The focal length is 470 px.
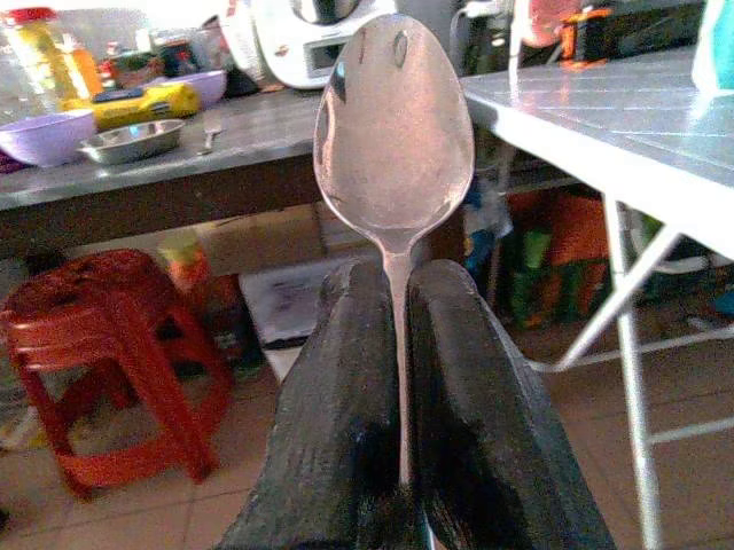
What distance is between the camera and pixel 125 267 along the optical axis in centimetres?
95.3

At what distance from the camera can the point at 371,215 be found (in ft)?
0.401

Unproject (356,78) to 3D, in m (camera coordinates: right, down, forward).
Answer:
(-0.003, -0.050, 0.122)

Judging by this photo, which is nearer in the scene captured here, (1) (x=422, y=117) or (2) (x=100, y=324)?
(1) (x=422, y=117)

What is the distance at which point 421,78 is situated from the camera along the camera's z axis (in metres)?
0.121

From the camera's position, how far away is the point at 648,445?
2.445 feet

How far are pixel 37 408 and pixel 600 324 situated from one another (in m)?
1.072

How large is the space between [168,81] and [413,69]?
1080 millimetres

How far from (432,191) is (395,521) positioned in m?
0.077

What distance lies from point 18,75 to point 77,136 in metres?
0.586

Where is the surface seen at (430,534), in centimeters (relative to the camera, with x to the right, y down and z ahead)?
(1.0, 4.1, 7.2)

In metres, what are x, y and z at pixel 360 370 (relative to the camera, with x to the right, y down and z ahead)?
(-0.001, 0.014, 0.063)

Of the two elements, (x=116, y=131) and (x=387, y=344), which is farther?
(x=116, y=131)

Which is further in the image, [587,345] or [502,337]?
[587,345]

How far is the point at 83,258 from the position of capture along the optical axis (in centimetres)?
101.2

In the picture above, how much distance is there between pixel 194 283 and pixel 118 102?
1.634ft

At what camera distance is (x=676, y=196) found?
1.080 ft

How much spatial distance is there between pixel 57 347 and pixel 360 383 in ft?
3.268

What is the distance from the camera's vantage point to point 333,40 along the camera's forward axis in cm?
93.0

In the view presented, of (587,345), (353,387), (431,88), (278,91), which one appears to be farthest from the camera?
(278,91)

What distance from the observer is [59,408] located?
1002mm

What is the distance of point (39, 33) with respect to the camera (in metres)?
1.021

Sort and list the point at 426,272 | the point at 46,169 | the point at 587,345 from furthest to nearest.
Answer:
the point at 587,345 → the point at 46,169 → the point at 426,272
